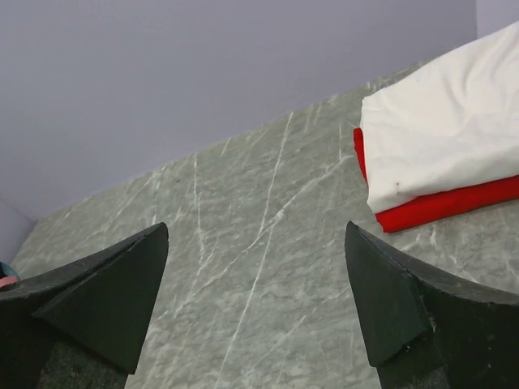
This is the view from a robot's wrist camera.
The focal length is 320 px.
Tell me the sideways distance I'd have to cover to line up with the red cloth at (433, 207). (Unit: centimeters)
19.7 cm right
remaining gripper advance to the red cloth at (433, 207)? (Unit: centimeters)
14.3 cm
